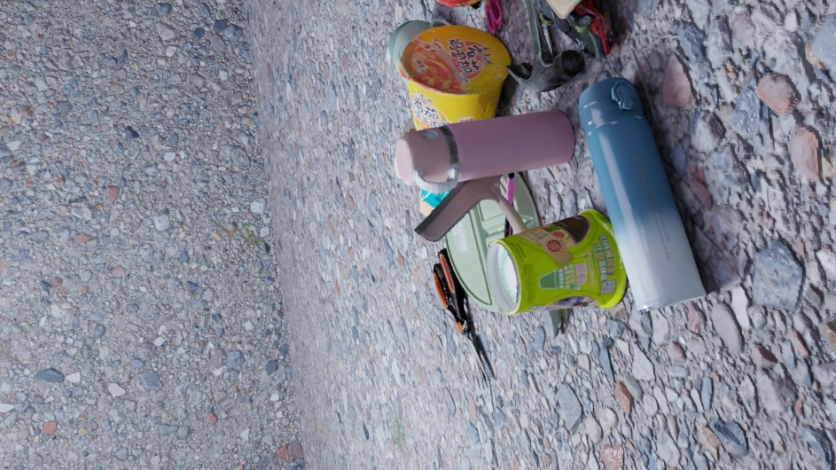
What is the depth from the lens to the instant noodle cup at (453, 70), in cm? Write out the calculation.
Opposite edges: (396, 64), (511, 64)
True size across the line of sight ≈ 15.0 cm
Apparent size = 511 - 396 = 115 px
Focal length ≈ 810 px
Distance from the camera = focal length * true size / apparent size = 810 * 15.0 / 115 = 105.7 cm
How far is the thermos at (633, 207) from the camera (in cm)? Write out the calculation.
Opposite edges: (600, 80), (672, 304)
True size across the line of sight ≈ 22.1 cm
Apparent size = sqrt((672 - 600)^2 + (304 - 80)^2) = 235 px
Distance from the camera = focal length * true size / apparent size = 810 * 22.1 / 235 = 76.2 cm
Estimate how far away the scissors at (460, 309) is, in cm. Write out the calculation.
Opposite edges: (438, 254), (491, 375)
True size across the line of sight ≈ 21.3 cm
Apparent size = sqrt((491 - 438)^2 + (375 - 254)^2) = 132 px
Distance from the camera = focal length * true size / apparent size = 810 * 21.3 / 132 = 130.7 cm
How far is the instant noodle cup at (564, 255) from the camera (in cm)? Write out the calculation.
Opposite edges: (486, 264), (623, 265)
True size across the line of sight ≈ 14.9 cm
Apparent size = sqrt((623 - 486)^2 + (265 - 264)^2) = 137 px
Distance from the camera = focal length * true size / apparent size = 810 * 14.9 / 137 = 88.1 cm
